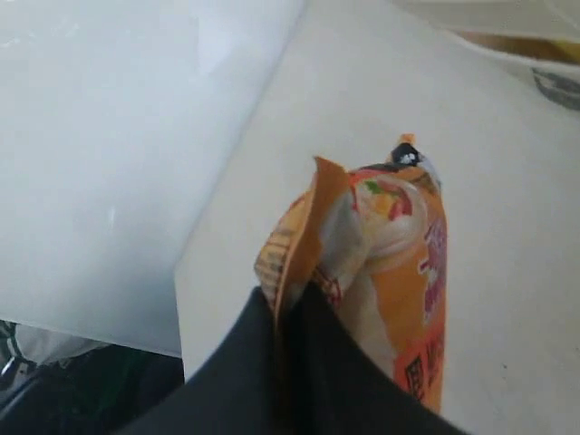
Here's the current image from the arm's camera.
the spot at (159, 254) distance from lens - 0.81 m.
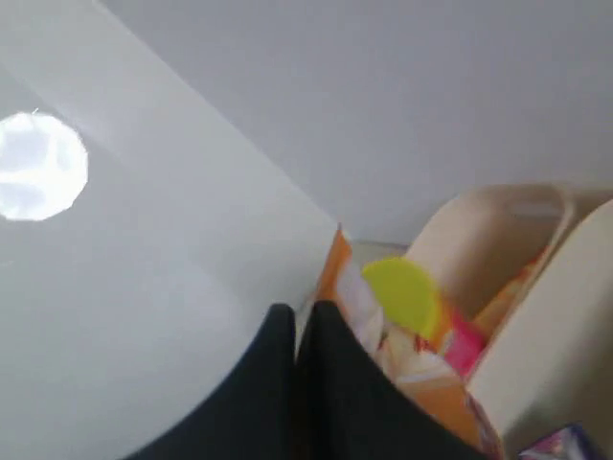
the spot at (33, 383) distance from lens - 0.53 m.
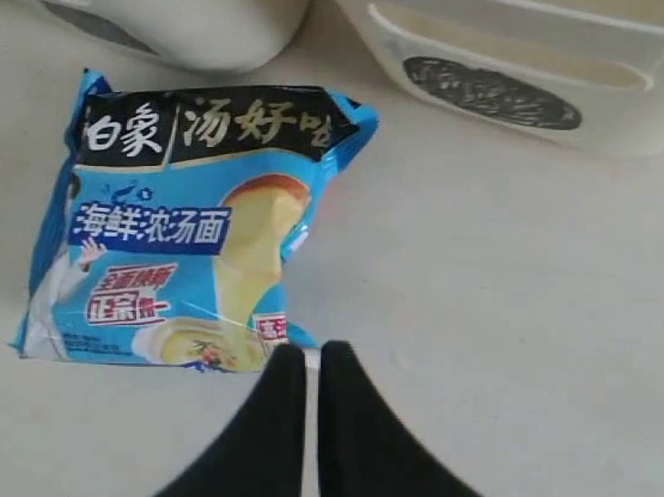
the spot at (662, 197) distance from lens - 0.25 m.
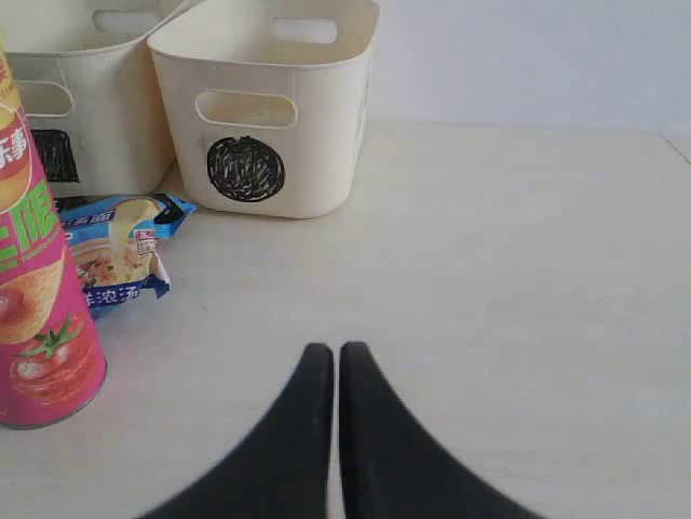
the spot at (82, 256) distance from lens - 0.35 m.
